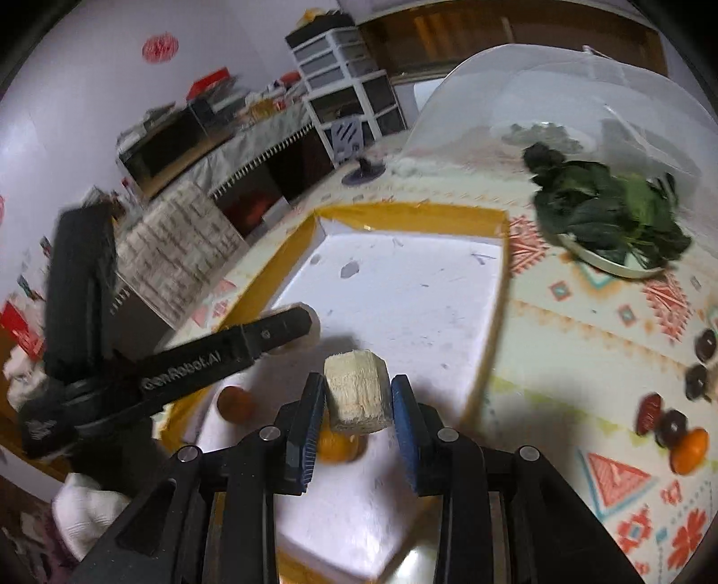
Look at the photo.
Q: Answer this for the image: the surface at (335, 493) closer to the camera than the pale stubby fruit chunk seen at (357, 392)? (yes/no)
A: No
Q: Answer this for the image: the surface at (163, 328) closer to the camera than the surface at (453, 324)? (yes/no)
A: No
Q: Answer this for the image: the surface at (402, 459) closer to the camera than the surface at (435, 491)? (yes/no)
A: No
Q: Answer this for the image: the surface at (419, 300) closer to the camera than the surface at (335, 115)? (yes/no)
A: Yes
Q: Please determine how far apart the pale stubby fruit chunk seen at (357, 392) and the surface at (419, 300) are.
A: 0.141 m
